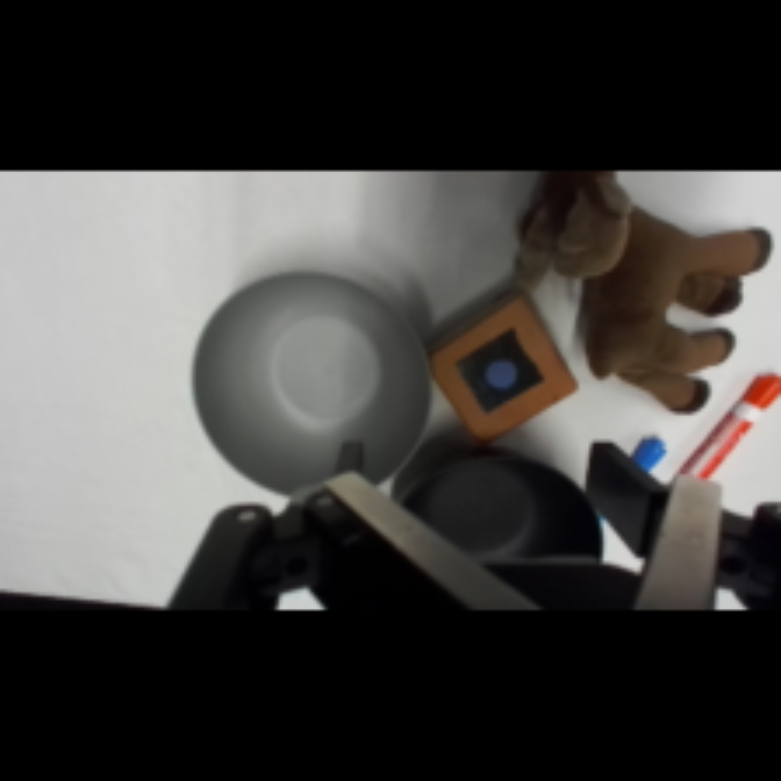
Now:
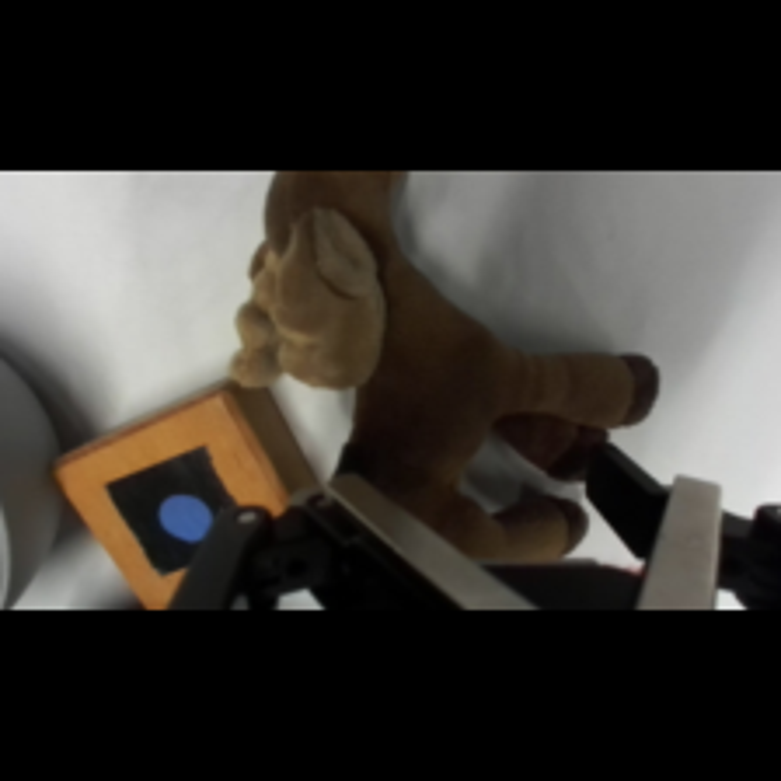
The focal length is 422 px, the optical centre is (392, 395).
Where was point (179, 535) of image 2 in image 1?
[497, 386]
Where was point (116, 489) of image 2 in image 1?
[461, 364]
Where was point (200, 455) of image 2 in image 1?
[509, 334]
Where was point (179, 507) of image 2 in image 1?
[497, 368]
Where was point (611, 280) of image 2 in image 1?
[729, 189]
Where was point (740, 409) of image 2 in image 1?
out of view
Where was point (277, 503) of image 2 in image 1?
[552, 353]
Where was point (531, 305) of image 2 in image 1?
[680, 214]
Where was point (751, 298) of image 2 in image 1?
out of view
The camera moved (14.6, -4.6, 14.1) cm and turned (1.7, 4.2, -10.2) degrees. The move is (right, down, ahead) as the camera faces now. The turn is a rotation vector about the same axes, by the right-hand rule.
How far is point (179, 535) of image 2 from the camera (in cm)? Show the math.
Same point in image 1: (497, 386)
Lens distortion: small
Corrected for the turn = (497, 386) rotated by (-1.7, -4.2, 10.2) degrees = (464, 414)
Disparity in x = 464 - 179 = 285 px
Pixels from centre = 464 - 392 = 72 px
Depth = (focal length × move right - pixels from centre × move ahead) / disparity = (422 × 14.6 - 72 × 14.1) / 285 = (6161.2 - 1015.2) / 285 = 5146 / 285 = 18.1 cm
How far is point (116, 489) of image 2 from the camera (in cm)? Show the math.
Same point in image 1: (461, 364)
Lens distortion: small
Corrected for the turn = (461, 364) rotated by (-1.7, -4.2, 10.2) degrees = (433, 387)
Disparity in x = 433 - 116 = 317 px
Pixels from centre = 433 - 392 = 41 px
Depth = (focal length × move right - pixels from centre × move ahead) / disparity = (422 × 14.6 - 41 × 14.1) / 317 = (6161.2 - 578.1) / 317 = 5583.1 / 317 = 17.6 cm
